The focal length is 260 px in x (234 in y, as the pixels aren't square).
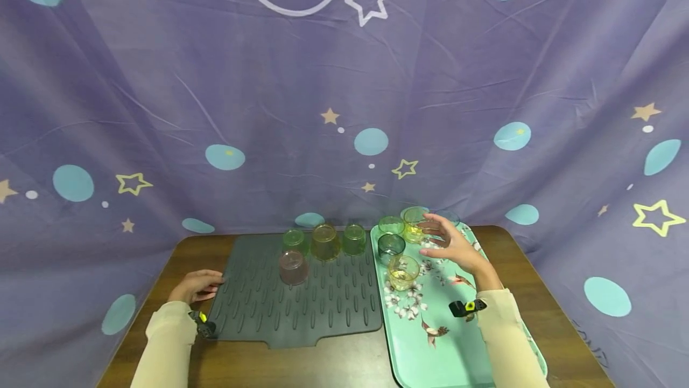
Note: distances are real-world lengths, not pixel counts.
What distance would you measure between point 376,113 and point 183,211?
576 millimetres

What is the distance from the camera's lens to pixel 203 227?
2.410ft

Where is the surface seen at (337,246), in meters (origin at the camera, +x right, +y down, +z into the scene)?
(-0.040, 0.163, 0.717)

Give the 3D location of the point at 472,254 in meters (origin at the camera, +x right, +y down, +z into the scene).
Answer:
(0.230, 0.129, 0.490)

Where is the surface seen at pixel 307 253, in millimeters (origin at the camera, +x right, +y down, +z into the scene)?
(-121, 182, 709)

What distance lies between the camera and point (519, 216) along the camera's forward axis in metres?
0.737

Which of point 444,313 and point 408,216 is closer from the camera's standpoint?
point 444,313

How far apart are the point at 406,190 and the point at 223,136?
0.444 m

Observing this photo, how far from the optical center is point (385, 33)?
399 mm

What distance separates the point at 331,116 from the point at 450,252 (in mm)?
378

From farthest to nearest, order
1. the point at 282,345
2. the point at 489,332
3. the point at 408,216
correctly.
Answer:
the point at 408,216, the point at 282,345, the point at 489,332

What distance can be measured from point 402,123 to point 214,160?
388 mm

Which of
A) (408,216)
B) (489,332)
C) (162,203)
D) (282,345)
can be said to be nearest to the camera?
(489,332)

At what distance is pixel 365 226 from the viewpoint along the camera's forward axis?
0.784 m

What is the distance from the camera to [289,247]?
670 millimetres

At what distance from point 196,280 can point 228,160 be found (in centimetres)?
31.1

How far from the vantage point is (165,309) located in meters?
0.456

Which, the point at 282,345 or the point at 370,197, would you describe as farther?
the point at 370,197

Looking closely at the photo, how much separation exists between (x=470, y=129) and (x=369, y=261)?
1.445ft

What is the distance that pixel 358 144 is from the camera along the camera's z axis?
54.8cm

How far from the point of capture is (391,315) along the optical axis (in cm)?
59.2

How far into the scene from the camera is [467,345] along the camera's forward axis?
549 millimetres

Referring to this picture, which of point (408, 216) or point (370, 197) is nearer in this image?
point (370, 197)
